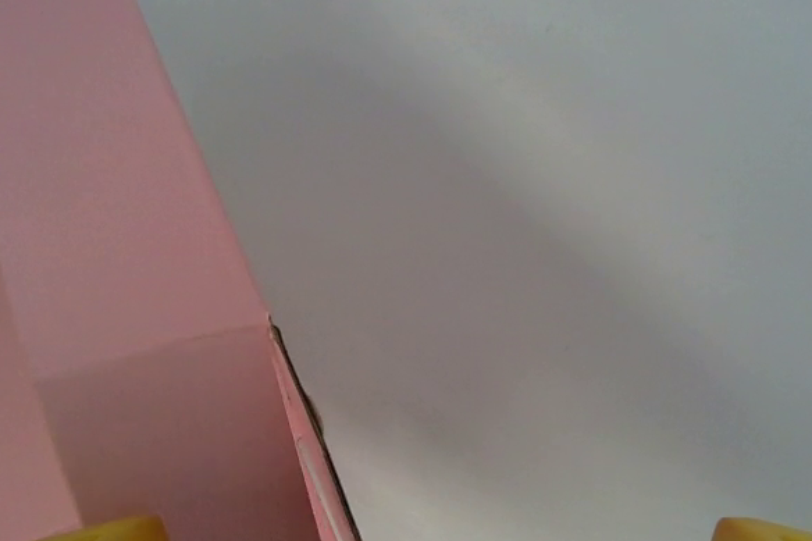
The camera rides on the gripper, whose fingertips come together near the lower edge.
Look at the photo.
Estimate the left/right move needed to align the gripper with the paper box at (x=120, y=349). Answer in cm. Maybe 5.8 cm left.
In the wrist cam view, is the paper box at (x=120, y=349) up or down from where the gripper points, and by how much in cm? A correction of 2.9 cm up.
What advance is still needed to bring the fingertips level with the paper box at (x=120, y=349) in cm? Close to 1.6 cm.
